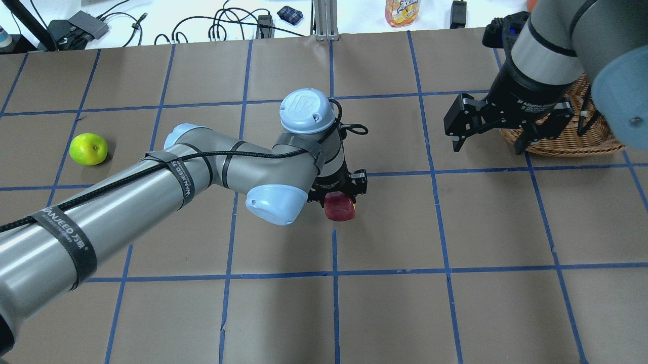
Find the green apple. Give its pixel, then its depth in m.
(88, 149), 0.875 m
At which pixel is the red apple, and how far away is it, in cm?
(338, 206), 75.3 cm
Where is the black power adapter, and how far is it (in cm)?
(458, 9), 117.8 cm
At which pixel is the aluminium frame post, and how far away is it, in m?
(325, 11), 0.972 m
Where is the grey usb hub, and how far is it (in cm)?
(92, 25), 122.6 cm
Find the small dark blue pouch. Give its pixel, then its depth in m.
(293, 16), 1.202 m
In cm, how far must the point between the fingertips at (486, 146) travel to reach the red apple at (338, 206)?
32.3
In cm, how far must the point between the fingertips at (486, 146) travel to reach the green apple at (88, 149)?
89.9
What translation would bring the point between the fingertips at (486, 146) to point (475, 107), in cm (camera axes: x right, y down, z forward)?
-5.3, -4.3, -8.3
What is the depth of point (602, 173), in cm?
84.8
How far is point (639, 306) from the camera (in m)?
0.724
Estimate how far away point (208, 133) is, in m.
0.515
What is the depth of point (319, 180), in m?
0.627
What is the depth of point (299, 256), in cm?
80.4
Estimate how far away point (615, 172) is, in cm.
84.6
